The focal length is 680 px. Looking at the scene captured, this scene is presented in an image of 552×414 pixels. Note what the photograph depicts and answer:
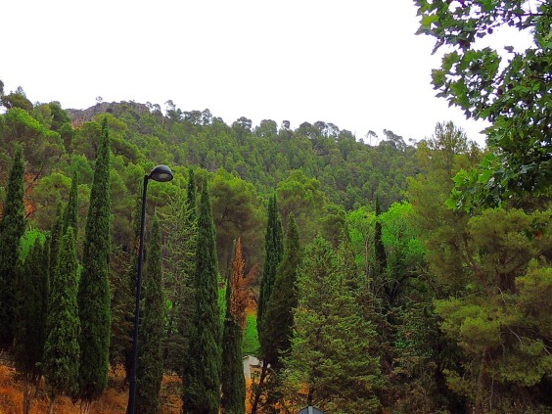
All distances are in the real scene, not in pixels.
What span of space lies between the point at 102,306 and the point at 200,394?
24.4 feet

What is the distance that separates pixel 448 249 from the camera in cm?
3838

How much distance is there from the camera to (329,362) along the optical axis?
36336 mm

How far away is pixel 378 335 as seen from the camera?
42.8 metres

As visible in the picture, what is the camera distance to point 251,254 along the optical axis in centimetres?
6601

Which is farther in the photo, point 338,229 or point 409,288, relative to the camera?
point 338,229

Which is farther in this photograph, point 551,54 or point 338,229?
point 338,229

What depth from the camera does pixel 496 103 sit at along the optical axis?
731cm

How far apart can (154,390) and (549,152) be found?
105 ft

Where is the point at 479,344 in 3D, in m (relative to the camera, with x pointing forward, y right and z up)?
(34.32, 10.06, -6.82)

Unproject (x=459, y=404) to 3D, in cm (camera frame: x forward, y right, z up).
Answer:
(4427, 1176, -1272)

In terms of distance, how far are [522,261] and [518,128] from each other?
102 ft

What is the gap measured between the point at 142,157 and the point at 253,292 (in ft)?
65.8

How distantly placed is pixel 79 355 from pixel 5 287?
563 cm

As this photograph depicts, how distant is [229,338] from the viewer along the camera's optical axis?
42051mm

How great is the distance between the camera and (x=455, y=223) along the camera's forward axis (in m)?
38.4

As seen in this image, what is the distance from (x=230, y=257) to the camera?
64.9 meters

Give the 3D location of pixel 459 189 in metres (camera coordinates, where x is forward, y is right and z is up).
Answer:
(7.81, 2.06, 0.19)

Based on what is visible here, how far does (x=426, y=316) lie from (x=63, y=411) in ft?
71.6

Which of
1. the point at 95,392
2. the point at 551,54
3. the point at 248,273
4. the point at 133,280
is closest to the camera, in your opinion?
the point at 551,54

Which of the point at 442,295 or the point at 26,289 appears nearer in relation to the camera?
the point at 26,289

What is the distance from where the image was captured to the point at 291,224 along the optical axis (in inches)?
1912

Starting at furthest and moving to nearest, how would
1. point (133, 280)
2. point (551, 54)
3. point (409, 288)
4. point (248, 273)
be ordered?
point (248, 273) → point (409, 288) → point (133, 280) → point (551, 54)
